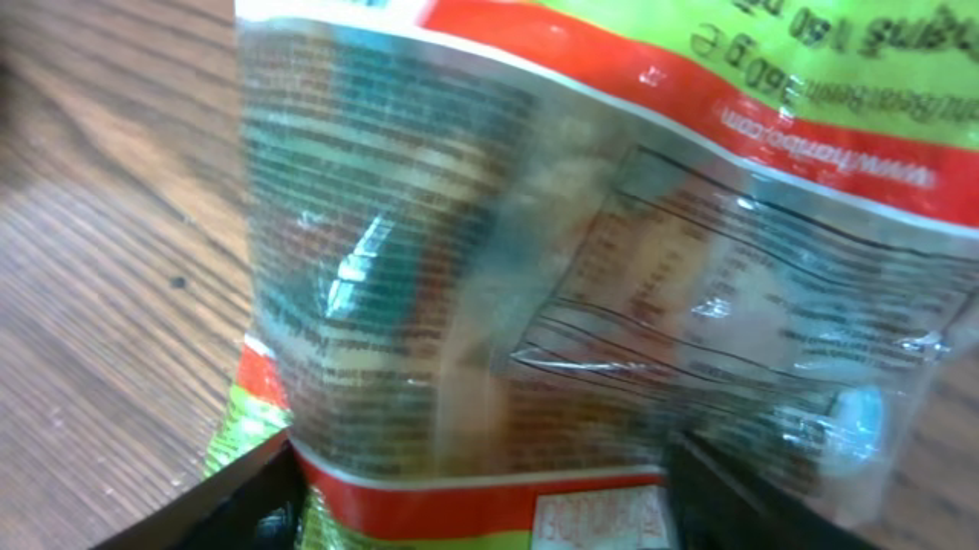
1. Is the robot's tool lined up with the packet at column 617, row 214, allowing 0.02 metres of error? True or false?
false
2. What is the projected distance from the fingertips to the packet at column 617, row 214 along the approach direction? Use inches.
0.4
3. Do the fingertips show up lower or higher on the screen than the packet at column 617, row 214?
lower
